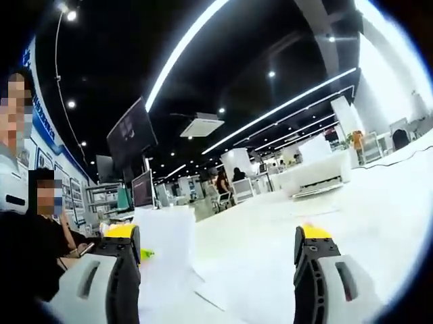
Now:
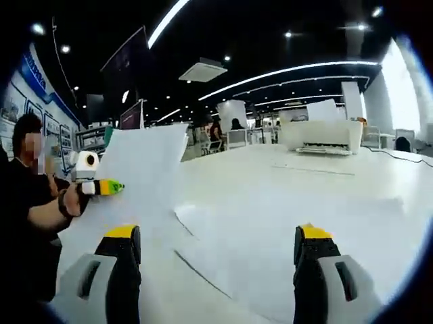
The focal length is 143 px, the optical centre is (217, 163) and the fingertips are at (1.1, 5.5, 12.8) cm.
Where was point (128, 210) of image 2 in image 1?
[157, 272]
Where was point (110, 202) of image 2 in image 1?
[143, 264]
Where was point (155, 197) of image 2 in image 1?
[178, 259]
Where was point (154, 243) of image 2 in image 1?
[178, 294]
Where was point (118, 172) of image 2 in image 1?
[147, 242]
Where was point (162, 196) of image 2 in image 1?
[183, 258]
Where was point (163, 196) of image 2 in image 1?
[184, 258]
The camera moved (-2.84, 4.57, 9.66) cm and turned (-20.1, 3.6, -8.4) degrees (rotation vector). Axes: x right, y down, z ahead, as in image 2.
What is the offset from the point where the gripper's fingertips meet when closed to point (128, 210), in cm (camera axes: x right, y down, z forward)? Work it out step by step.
Same point in image 1: (157, 272)
Lens distortion: too large to triangulate
Depth ≈ 19.3 cm
Right of the camera ≈ -14.6 cm
Down from the camera ≈ 7.7 cm
From the fingertips = (right, down, depth) − fingertips = (-14.6, 7.7, 19.3) − (1.1, 5.5, 12.8) = (-15.7, 2.2, 6.5) cm
Between the fingers? no
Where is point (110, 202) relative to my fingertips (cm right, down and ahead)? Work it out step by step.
Same point in image 1: (143, 264)
Lens distortion: too large to triangulate
Depth ≈ 19.3 cm
Right of the camera ≈ -18.7 cm
Down from the camera ≈ 6.8 cm
From the fingertips = (right, down, depth) − fingertips = (-18.7, 6.8, 19.3) − (1.1, 5.5, 12.8) = (-19.8, 1.3, 6.5) cm
Between the fingers? no
